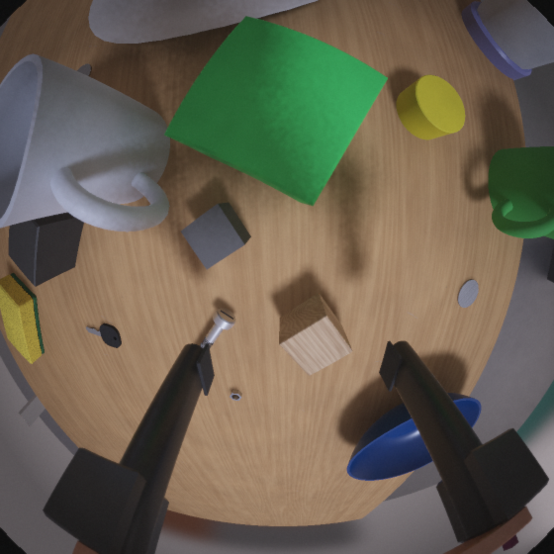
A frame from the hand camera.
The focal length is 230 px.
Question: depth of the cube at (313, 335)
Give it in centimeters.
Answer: 12.8 cm from the camera.

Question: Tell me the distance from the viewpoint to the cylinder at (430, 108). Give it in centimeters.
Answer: Its depth is about 8.6 cm.

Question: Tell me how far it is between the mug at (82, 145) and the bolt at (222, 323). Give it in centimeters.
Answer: approx 12.6 cm

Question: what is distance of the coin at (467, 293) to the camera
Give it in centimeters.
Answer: Around 14.9 cm.

